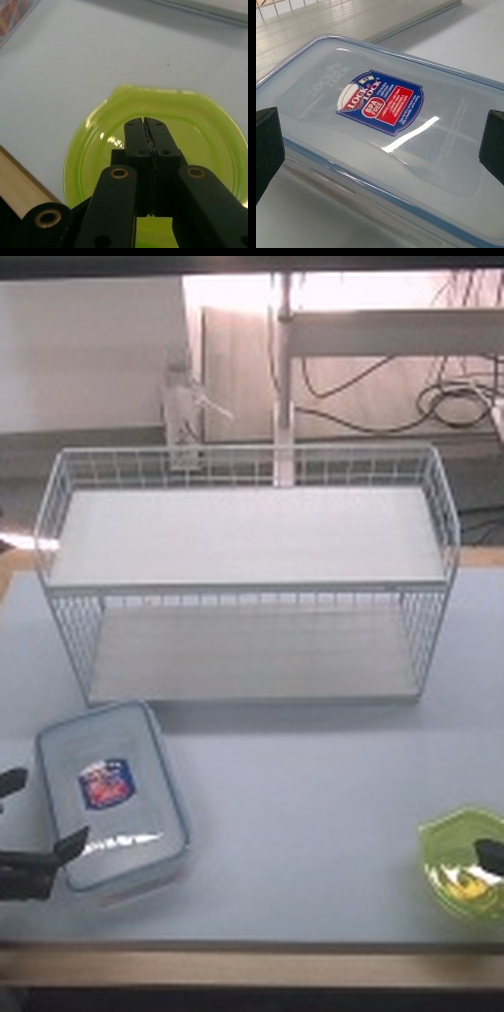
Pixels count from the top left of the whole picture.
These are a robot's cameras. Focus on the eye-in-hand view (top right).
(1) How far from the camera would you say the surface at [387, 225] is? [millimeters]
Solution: 162 mm
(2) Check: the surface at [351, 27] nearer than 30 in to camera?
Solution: yes
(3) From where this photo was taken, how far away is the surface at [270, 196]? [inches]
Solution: 6.7 in
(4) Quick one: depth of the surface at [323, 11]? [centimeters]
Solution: 35.3 cm
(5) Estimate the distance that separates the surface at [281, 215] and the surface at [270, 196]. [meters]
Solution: 0.018 m
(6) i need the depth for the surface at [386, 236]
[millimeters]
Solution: 157 mm
